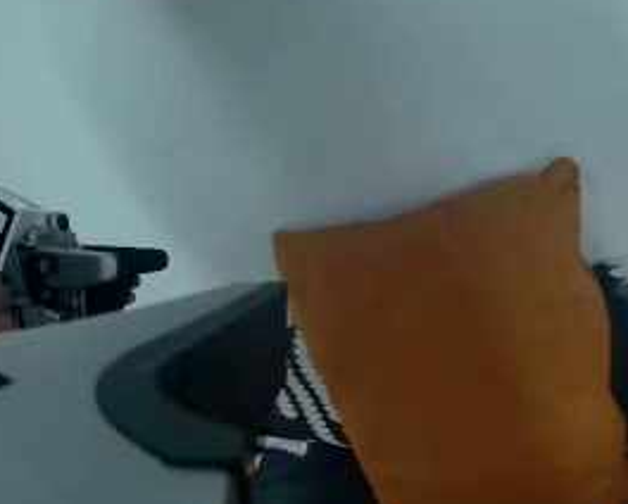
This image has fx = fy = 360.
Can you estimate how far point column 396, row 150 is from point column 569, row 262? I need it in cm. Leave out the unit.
19.9

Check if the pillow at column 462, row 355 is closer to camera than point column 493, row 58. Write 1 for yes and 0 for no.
0

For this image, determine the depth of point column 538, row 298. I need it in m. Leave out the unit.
0.276

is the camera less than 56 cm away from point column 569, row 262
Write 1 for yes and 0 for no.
1

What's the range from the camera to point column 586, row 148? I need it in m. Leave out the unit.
0.254

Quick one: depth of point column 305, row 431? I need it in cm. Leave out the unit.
76.4

